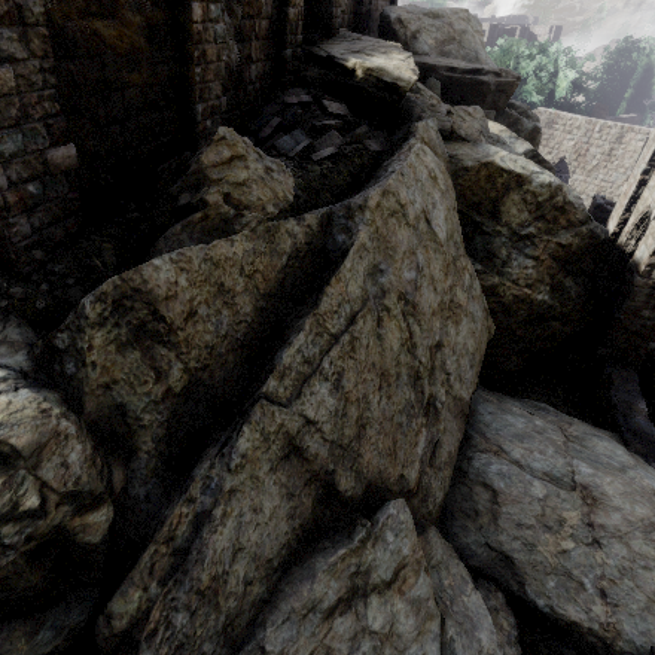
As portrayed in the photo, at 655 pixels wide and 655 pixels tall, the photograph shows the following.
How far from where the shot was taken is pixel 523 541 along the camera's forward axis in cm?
1041

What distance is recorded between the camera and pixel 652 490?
11216mm

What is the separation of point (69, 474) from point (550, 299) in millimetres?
14473

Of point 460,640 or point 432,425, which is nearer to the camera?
point 460,640

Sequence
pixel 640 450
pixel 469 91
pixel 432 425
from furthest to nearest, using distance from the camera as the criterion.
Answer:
pixel 469 91, pixel 640 450, pixel 432 425

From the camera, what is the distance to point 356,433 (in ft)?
25.8

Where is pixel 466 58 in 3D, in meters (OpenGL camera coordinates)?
(6.60, 12.97, -23.44)

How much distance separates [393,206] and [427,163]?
2225 mm

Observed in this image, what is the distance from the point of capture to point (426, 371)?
33.1ft

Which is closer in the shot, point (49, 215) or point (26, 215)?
point (26, 215)

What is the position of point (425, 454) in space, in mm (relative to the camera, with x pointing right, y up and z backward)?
(1889, -2521, -9757)

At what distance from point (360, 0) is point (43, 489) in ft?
74.0

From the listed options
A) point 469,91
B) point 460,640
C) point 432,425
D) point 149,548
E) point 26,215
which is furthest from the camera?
point 469,91

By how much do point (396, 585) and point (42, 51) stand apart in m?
8.76

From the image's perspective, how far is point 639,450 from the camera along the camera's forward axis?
13.0 m

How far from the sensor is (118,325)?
535cm

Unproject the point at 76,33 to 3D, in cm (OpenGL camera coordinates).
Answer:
(-338, 395, -602)

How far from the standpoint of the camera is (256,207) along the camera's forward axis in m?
7.48

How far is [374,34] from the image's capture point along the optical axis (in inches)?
1022

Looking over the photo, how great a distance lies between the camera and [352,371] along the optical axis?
7801 millimetres

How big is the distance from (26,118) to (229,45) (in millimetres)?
6301

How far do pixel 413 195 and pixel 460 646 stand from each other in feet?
27.0

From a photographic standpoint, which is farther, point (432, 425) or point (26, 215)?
point (432, 425)
